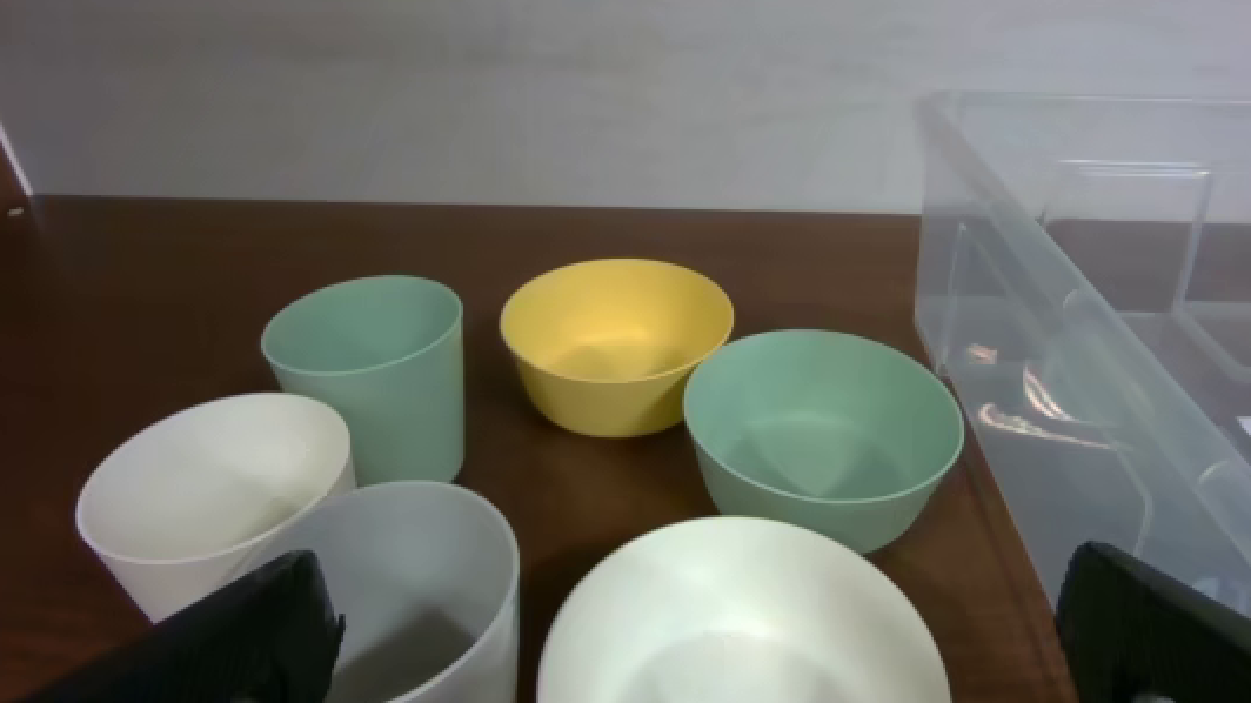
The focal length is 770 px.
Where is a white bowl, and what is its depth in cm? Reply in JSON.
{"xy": [737, 635], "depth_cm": 27.4}
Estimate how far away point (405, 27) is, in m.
0.560
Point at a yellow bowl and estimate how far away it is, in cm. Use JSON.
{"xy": [617, 320], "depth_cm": 44.7}
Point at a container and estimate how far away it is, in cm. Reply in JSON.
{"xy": [826, 426], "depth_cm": 38.7}
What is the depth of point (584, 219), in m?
0.609
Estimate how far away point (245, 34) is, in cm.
56.6
